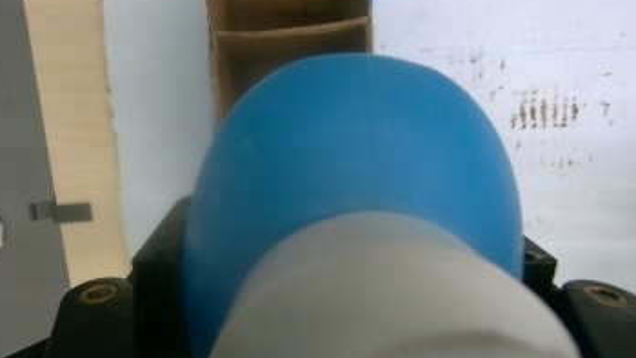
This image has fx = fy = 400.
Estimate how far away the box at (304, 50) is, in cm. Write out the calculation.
Real size ~ 9.8 cm
Edge pixels: (212, 55), (370, 48)
Size in the image = sqrt((370 - 212)**2 + (55 - 48)**2) = 158 px
Distance from the camera = focal length * real size / size in the image = 400 * 9.8 / 158 = 24.8 cm
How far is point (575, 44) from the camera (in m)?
0.40
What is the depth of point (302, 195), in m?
0.08
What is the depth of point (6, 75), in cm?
110.1
